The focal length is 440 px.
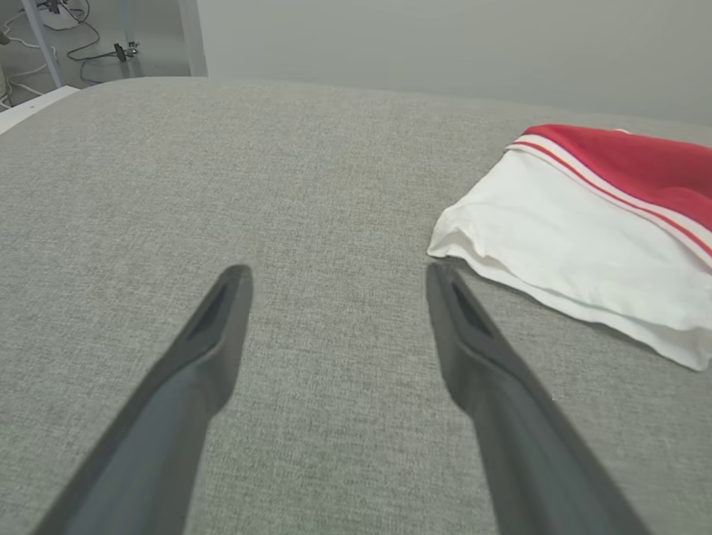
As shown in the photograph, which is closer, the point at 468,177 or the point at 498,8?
the point at 468,177

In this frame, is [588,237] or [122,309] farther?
[588,237]

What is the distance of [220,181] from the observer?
0.846 feet

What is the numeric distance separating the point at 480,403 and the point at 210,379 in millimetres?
48

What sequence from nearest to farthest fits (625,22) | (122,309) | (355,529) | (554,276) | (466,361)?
(466,361) → (355,529) → (122,309) → (554,276) → (625,22)

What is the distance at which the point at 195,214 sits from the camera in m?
0.235

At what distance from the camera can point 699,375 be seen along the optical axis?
186 millimetres

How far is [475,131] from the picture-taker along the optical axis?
326 mm

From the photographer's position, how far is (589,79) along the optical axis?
0.562m

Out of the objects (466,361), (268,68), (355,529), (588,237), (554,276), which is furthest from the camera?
(268,68)

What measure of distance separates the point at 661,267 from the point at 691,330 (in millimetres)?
42

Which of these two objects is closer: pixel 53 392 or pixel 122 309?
pixel 53 392

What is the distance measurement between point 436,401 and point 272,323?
0.073 m

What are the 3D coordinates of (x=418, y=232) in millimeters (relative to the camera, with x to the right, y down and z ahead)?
(32, -18, 234)

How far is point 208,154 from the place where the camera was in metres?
0.281

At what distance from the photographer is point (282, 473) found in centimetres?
15.0

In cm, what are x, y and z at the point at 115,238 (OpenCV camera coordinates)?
(-12.6, -1.5, 22.0)

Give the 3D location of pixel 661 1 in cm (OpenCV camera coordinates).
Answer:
(34.1, -29.8, 49.3)

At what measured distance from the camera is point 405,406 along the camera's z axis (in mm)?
169

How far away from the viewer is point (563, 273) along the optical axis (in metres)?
0.214

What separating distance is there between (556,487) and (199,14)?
0.696m

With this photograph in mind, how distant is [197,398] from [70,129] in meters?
0.325

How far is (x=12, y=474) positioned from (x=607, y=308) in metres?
0.240
